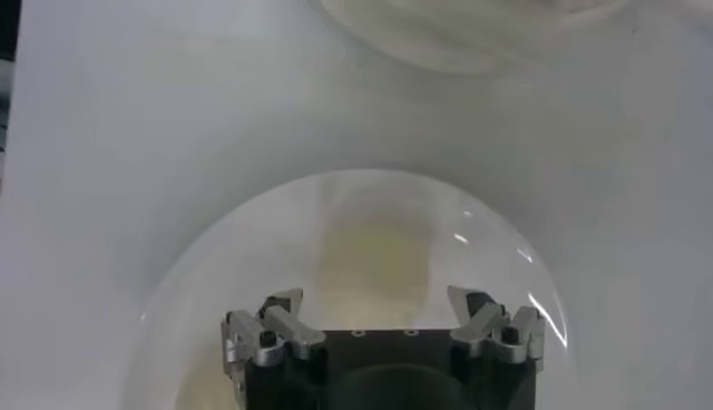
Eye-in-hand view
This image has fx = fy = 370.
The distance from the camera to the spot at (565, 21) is 293 mm.
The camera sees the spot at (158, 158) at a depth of 250 mm.
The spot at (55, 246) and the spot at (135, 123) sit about 97 mm from each other.
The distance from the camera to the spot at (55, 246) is 242 mm.
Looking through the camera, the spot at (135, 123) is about 248 mm away.
